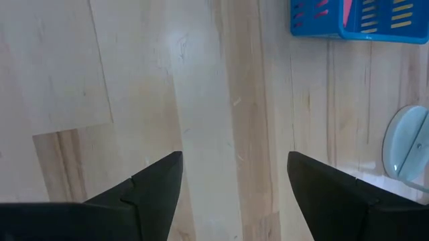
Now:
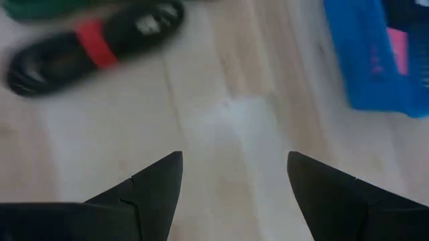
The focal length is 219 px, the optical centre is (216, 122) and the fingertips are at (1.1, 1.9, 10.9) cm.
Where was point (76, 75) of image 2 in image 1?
out of view
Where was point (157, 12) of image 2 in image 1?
out of view
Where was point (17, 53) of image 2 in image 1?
out of view
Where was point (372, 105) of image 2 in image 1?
[312, 29]
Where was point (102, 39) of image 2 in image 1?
out of view
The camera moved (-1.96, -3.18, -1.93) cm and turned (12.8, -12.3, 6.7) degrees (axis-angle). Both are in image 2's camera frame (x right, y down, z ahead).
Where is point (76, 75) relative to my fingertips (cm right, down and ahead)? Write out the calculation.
In image 1: out of view, so can't triangulate
Depth ≈ 15.3 cm
Right of the camera = (x - centre x) × depth / focal length = (76 - 216) × 15.3 / 219 = -9.8 cm
Down from the camera = (y - centre y) × depth / focal length = (75 - 122) × 15.3 / 219 = -3.3 cm
From the fingertips = (right, down, depth) - fingertips = (-9.8, -3.3, 15.3) - (1.1, 1.9, 10.9) = (-10.9, -5.2, 4.4) cm
Between the fingers? no
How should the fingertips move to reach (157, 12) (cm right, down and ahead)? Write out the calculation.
In image 1: out of view, so can't triangulate
Depth ≈ 15.7 cm
Right of the camera = (x - centre x) × depth / focal length = (157 - 216) × 15.7 / 219 = -4.2 cm
Down from the camera = (y - centre y) × depth / focal length = (12 - 122) × 15.7 / 219 = -7.9 cm
From the fingertips = (right, down, depth) - fingertips = (-4.2, -7.9, 15.7) - (1.1, 1.9, 10.9) = (-5.3, -9.8, 4.8) cm
Between the fingers? no
